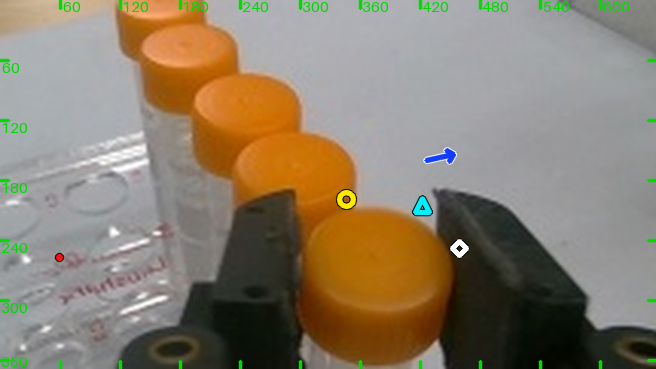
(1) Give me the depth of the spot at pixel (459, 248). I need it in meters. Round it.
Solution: Depth: 0.08 metres.
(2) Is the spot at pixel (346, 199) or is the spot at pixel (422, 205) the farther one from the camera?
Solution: The spot at pixel (422, 205) is the farther one.
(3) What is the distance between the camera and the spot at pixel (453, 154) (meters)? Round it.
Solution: Approximately 0.32 metres.
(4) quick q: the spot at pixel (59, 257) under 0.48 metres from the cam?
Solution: Yep
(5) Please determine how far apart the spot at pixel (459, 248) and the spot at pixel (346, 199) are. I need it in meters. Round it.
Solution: That's roughly 0.02 metres.
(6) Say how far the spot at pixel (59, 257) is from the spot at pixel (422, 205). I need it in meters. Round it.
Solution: About 0.15 metres apart.
